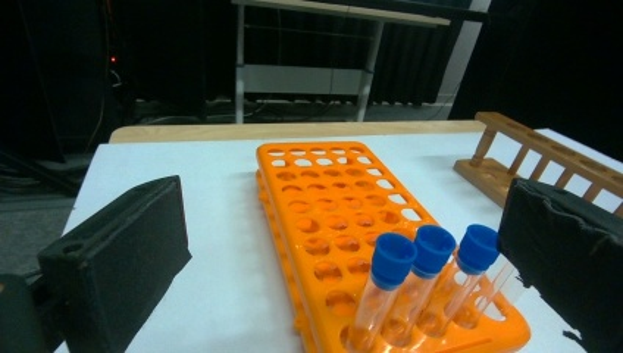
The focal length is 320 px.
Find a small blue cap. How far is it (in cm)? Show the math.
Pixel: (479, 253)
Endpoints: (469, 272), (488, 228)
Size in the image = √((488 − 469)² + (272 − 228)²) = 48 px
True size ≈ 2.2 cm
Depth = focal length × true size / size in the image = 320 × 2.2 / 48 = 14.7 cm
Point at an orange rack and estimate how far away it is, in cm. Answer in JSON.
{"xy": [335, 200], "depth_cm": 26.5}
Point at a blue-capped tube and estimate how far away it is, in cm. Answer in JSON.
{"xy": [394, 249], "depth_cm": 13.0}
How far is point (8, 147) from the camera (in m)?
1.131
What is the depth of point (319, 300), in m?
0.180
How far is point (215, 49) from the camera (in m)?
2.043
